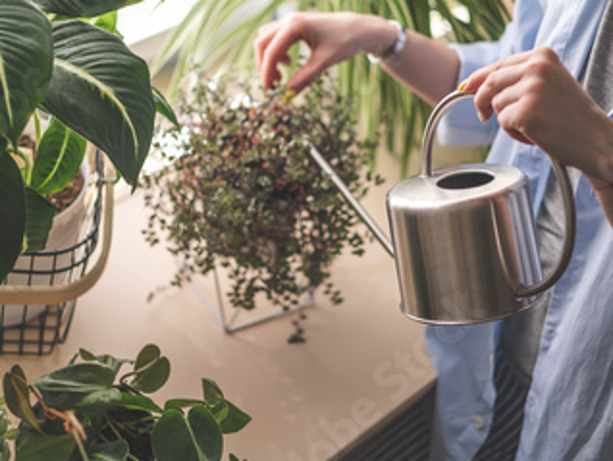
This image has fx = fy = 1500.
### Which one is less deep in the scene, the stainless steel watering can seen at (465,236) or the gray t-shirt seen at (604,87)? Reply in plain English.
The nearer to the camera, of the stainless steel watering can seen at (465,236) and the gray t-shirt seen at (604,87), is the stainless steel watering can.

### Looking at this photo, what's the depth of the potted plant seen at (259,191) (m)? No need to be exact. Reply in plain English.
Measured from the camera, the potted plant seen at (259,191) is 1.45 m away.

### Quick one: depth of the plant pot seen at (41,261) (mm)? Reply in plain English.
The camera sees the plant pot seen at (41,261) at a depth of 1431 mm.

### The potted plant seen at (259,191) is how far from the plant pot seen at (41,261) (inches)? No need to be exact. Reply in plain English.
The straight-line distance between the plant pot seen at (41,261) and the potted plant seen at (259,191) is 9 in.

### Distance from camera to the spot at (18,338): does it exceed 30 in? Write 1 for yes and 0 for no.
1

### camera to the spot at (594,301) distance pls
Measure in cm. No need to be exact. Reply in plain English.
The spot at (594,301) is at a depth of 142 cm.

